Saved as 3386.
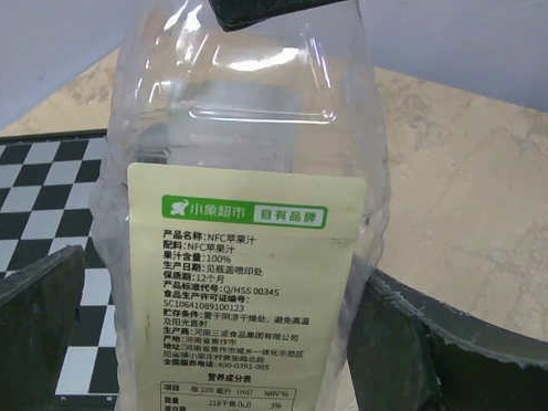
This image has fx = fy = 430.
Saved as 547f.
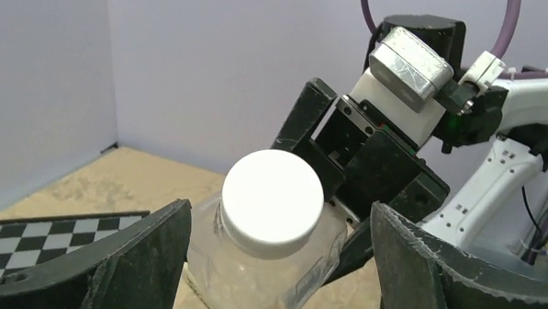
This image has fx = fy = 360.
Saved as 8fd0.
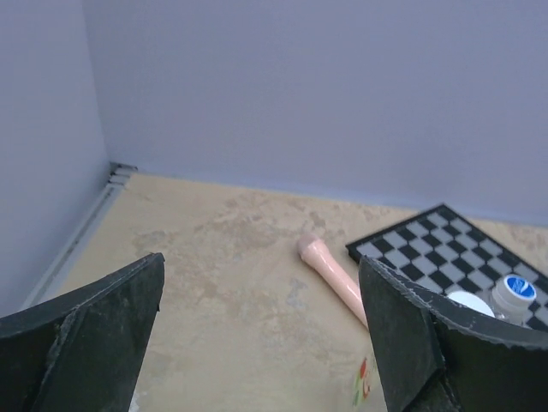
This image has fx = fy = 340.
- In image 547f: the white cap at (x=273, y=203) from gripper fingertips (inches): 0.7
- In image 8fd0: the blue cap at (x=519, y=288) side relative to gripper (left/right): right
